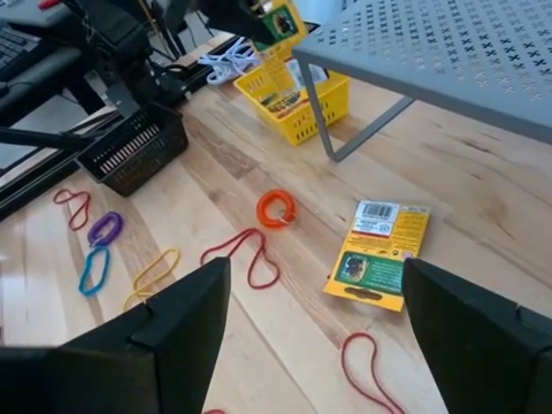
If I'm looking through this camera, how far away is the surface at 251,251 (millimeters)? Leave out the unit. 414
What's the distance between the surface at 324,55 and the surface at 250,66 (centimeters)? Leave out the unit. 41
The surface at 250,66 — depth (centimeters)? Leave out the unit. 70
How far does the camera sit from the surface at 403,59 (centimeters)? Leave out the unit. 28
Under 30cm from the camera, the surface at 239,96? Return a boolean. false
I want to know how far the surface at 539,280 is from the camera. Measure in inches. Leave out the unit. 12
